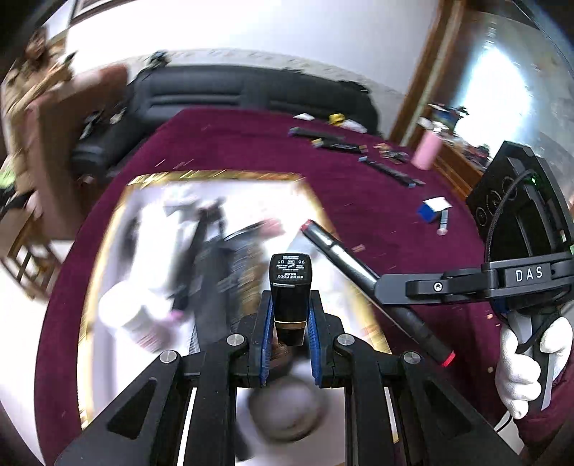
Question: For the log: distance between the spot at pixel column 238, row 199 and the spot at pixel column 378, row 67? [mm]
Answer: 1873 mm

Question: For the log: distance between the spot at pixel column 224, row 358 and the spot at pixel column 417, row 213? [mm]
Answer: 450 mm

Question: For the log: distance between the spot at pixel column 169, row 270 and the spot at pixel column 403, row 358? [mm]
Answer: 188 mm

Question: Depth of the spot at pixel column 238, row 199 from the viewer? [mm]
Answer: 274 mm

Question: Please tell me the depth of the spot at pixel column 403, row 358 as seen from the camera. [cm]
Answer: 6.2 cm

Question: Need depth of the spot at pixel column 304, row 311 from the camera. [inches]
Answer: 4.2 in

